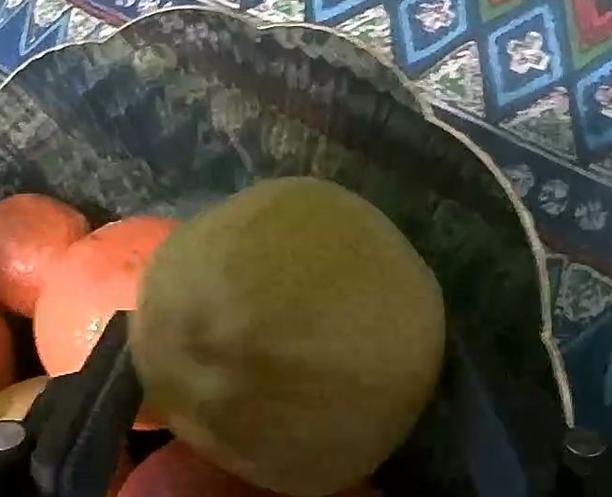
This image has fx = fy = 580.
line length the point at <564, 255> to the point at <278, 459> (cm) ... 11.3
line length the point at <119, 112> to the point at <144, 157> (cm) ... 2.4
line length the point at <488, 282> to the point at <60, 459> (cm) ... 10.4
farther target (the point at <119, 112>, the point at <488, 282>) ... point at <119, 112>
